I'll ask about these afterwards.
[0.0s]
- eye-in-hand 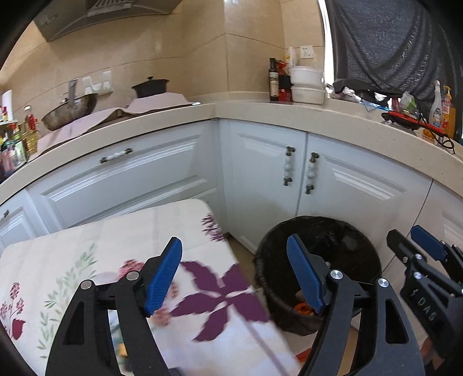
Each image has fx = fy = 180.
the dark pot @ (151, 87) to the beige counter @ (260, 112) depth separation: 7 in.
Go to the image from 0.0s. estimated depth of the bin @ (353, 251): 13 in.
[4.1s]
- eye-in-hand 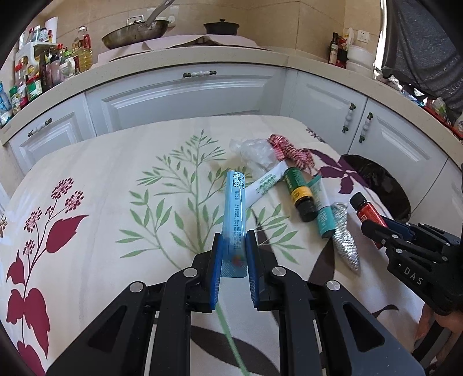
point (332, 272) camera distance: 5 in.
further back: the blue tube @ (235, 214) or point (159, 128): Point (159, 128).
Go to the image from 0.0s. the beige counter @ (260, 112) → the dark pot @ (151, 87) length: 22 in.
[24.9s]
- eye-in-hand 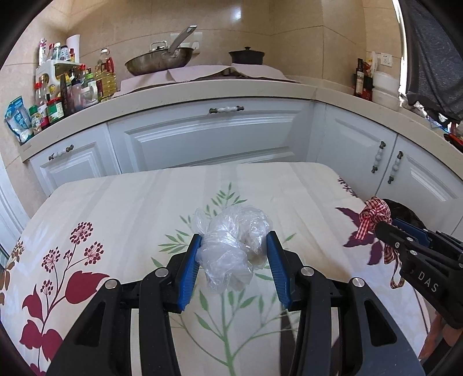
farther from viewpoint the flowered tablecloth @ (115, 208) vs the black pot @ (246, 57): The black pot.
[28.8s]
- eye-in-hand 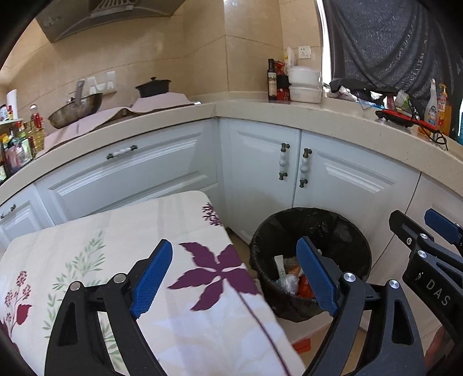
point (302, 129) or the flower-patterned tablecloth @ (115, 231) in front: The flower-patterned tablecloth @ (115, 231).
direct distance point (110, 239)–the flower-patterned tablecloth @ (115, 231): 1 in.
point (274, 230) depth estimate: 16 in.
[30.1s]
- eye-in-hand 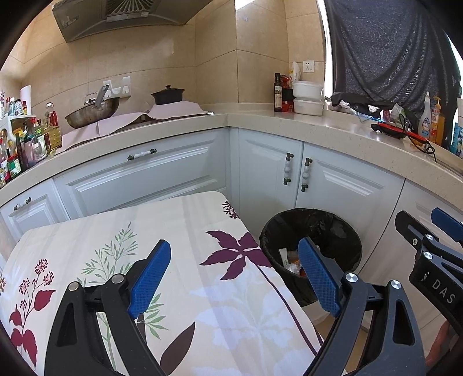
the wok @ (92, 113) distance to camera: 21 in.
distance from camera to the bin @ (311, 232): 21 in.
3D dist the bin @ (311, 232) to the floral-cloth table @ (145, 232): 19 in.
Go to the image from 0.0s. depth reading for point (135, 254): 9 in.
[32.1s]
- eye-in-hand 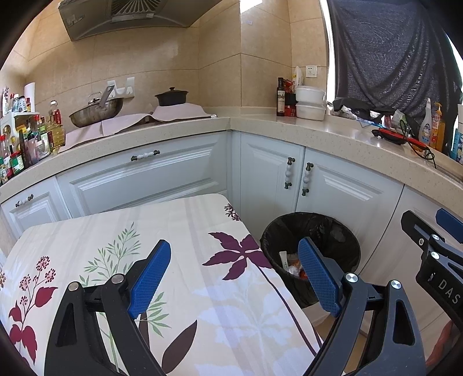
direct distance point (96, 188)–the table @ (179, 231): 18 in.
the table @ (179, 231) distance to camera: 14 in.
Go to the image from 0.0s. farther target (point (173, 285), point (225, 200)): Point (225, 200).
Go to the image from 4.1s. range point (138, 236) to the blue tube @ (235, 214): 4 in.
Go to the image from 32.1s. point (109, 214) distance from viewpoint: 16 in.
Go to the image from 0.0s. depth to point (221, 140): 28 in.
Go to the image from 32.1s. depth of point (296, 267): 17 in.
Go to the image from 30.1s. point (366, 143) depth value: 13 in.
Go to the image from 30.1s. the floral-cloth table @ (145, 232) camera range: 13 in.
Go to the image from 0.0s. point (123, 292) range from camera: 2 in.
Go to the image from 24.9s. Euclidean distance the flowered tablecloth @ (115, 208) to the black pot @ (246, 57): 33 in.
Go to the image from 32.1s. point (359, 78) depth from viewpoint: 26 in.
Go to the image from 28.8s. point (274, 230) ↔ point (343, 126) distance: 12 in.
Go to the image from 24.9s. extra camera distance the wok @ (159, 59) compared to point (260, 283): 13 in.
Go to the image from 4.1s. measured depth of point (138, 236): 6 in.
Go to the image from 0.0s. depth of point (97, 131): 16 in.
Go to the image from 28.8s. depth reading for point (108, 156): 19 in.
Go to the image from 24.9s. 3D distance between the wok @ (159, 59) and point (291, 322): 32 in.
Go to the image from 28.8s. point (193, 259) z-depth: 9 in.
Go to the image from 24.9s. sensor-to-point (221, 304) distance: 6 in.
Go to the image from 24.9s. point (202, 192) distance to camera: 12 in.
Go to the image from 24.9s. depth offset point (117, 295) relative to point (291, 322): -3 in.
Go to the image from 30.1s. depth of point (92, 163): 19 in.
